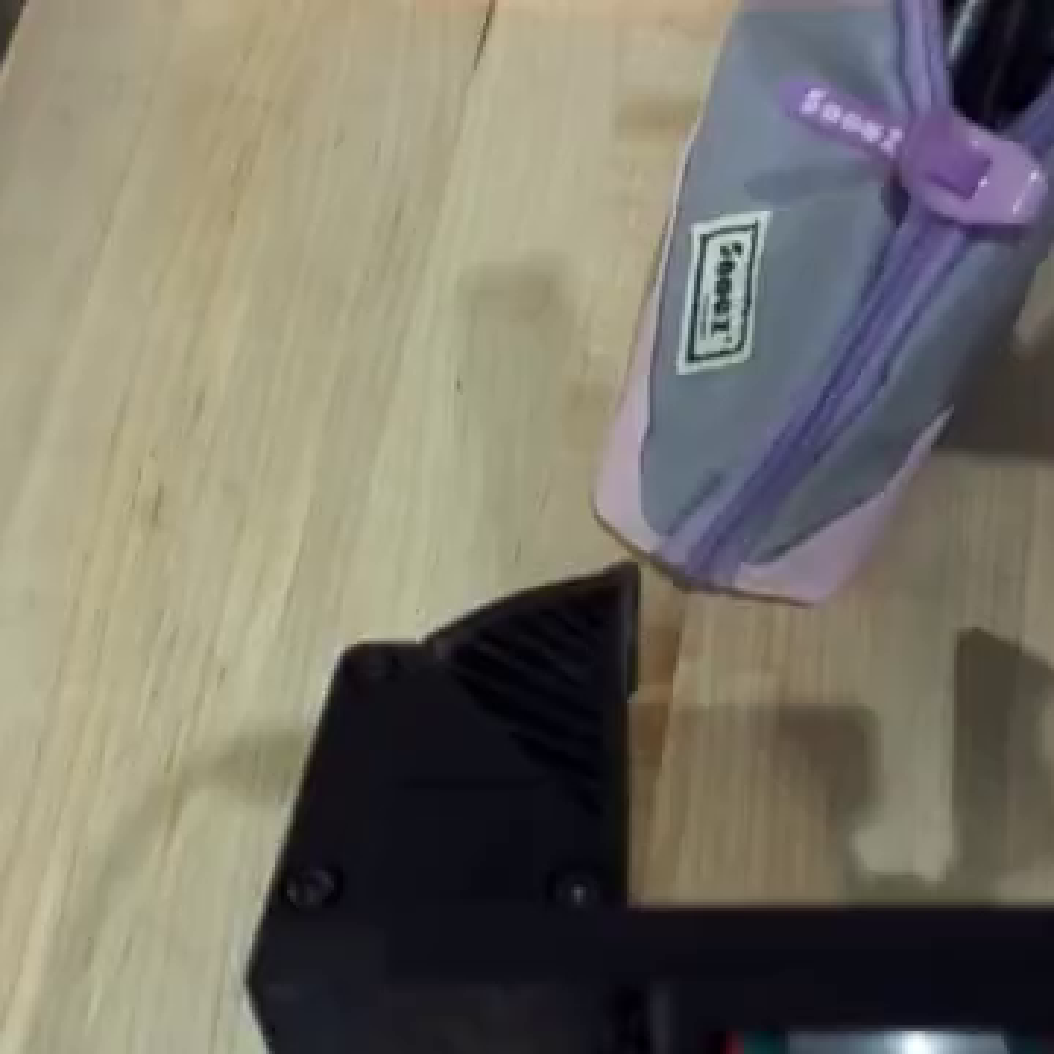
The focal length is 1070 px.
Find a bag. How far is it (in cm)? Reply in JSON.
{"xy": [841, 294], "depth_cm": 22.3}
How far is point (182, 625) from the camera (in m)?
0.28
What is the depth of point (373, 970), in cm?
10.9
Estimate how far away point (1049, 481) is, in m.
0.30
